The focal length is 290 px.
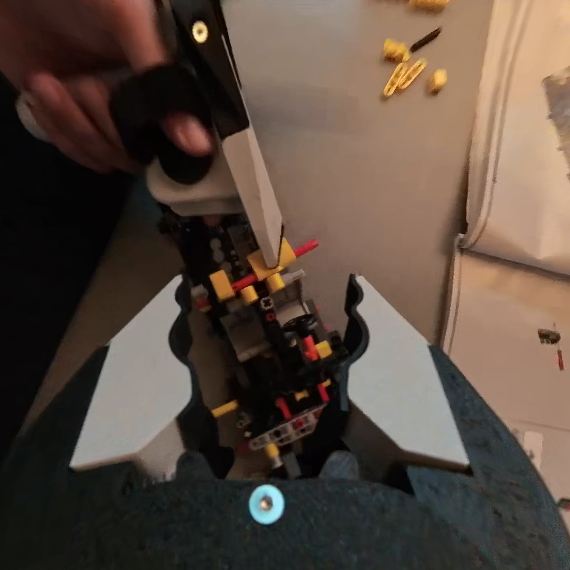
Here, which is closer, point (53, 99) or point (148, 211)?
point (53, 99)

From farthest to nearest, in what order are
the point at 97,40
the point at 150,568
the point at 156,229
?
the point at 156,229 → the point at 97,40 → the point at 150,568

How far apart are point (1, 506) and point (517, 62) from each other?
0.412 meters

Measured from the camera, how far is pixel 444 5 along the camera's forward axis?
270 millimetres

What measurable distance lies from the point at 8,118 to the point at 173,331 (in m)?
0.218

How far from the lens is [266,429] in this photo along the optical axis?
161 mm

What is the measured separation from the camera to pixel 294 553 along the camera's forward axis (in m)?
0.041

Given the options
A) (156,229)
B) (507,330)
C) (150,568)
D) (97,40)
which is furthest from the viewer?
(507,330)

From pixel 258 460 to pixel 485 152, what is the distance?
0.993 ft

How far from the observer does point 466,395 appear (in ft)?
0.242

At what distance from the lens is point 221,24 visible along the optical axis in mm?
141

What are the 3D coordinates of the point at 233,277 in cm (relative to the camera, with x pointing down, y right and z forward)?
(-0.4, -3.2, 17.1)

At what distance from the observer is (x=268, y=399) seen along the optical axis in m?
0.167

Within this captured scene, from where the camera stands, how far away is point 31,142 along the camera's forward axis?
7.55 inches

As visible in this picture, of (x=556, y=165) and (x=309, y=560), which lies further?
(x=556, y=165)

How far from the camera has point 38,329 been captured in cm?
18.1

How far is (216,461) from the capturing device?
0.635ft

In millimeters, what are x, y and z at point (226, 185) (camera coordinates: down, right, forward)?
(-48, -30, 145)

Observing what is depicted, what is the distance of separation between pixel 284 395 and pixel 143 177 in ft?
0.620

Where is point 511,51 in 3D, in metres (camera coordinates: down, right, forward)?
(-0.201, 0.195, 0.277)

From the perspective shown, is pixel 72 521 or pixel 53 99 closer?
pixel 72 521

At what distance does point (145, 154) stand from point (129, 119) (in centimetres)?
1.9

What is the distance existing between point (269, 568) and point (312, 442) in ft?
0.496
